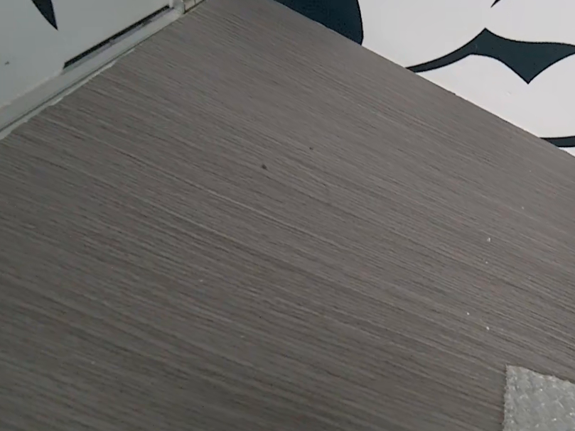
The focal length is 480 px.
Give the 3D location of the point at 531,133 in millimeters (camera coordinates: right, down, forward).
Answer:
(234, -79, 429)

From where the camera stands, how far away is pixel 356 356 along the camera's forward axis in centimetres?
25.6

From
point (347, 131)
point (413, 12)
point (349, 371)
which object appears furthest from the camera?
point (413, 12)

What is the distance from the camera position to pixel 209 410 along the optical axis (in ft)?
0.764

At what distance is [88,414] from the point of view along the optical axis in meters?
0.229

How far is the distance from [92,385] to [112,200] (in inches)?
4.04

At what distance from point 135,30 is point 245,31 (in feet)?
0.329

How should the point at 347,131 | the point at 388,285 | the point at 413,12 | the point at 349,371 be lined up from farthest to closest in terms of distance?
the point at 413,12 > the point at 347,131 > the point at 388,285 > the point at 349,371

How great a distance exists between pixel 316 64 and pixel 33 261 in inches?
10.05

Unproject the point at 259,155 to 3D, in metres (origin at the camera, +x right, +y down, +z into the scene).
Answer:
(-0.014, -0.037, 0.350)

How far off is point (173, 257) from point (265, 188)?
0.074 meters

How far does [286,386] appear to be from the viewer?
0.243 m

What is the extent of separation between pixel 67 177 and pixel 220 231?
81 mm

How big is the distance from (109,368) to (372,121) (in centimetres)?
25.1

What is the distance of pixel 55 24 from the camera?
1.366 feet

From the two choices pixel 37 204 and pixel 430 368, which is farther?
pixel 37 204

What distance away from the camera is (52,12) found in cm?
41.3

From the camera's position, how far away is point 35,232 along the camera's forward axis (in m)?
0.288

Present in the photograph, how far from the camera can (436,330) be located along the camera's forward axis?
272mm

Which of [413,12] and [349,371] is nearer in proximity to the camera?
[349,371]

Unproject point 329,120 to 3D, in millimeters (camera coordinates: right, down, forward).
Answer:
(35, -69, 389)

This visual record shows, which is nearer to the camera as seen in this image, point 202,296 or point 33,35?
point 202,296

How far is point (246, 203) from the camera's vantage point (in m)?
0.319
